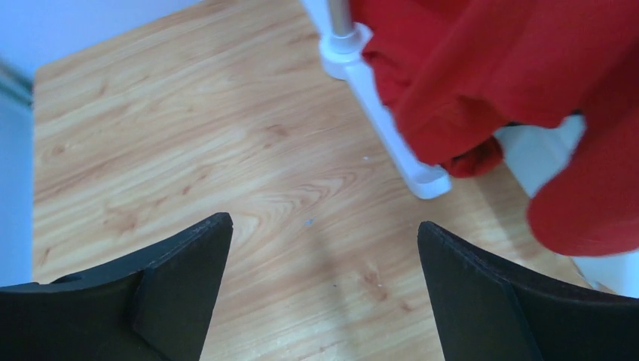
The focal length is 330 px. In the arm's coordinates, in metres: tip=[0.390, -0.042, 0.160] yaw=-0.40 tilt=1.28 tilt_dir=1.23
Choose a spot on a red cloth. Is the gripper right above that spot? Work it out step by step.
Red cloth: at (482, 63)
Where the gripper would land: (355, 271)
Gap right in the picture ≈ 0.075 m
Gap up in the picture ≈ 0.066 m
Picture right, in the arm's axes = (cos(yaw), sin(yaw)) = (cos(-0.40), sin(-0.40)) = (0.921, -0.389)
Picture up, in the arm's axes = (-sin(yaw), cos(yaw)) = (0.389, 0.921)
Move = gap right × picture right + gap up × picture up = 0.075 × (0.921, -0.389) + 0.066 × (0.389, 0.921) = (0.095, 0.032) m
Goal = tip + move = (0.390, -0.042) + (0.095, 0.032) = (0.485, -0.010) m
Distance to move = √(0.095² + 0.032²) = 0.100 m
Lined up (within 0.02 m)? 0.100 ≥ 0.02, so no
